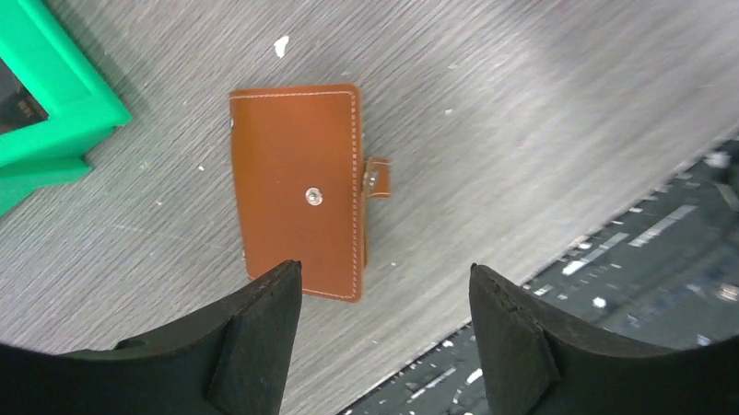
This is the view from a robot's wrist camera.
The brown card holder at (305, 179) — how far ahead of the fingertips along the approach axis? [centimeters] Answer in a sentence. Answer: That'd be 5.7 cm.
right shift needed to reach the brown card holder at (305, 179)? Answer yes or no. Answer: no
